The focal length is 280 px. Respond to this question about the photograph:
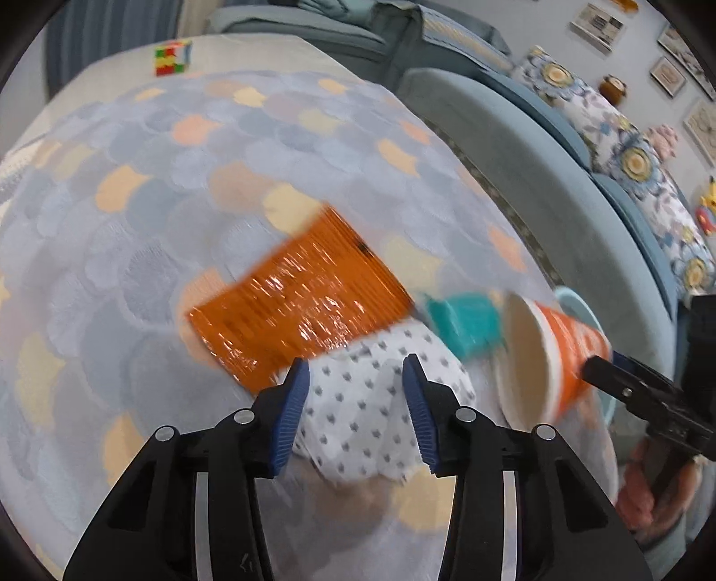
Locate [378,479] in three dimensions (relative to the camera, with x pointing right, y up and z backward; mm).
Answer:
(10, -93, -117)

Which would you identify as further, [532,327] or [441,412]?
[532,327]

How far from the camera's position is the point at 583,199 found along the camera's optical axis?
554 millimetres

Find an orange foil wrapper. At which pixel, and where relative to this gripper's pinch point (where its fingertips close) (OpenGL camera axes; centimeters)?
(296, 300), offset (-3.3, 3.3, -1.1)

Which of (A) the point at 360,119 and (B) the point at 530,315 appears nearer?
(B) the point at 530,315

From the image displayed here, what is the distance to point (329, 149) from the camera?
9.12 inches

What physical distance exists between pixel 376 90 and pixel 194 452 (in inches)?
19.92

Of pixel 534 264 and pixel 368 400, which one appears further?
pixel 534 264

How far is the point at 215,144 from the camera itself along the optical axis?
0.188 metres

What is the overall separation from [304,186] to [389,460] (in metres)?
0.191

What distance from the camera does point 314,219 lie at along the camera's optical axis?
18.2 centimetres

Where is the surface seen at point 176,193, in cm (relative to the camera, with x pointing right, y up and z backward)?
(-12.9, 7.3, -15.5)

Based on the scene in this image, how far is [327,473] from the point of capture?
0.110 meters

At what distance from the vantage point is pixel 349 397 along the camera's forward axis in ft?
0.413

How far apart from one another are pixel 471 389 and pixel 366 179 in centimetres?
18.4

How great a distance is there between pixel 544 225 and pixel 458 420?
0.810 meters

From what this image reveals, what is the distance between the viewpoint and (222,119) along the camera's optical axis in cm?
20.7

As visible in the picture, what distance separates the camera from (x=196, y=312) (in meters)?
0.125

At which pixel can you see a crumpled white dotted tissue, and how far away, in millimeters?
[363,416], 122 millimeters
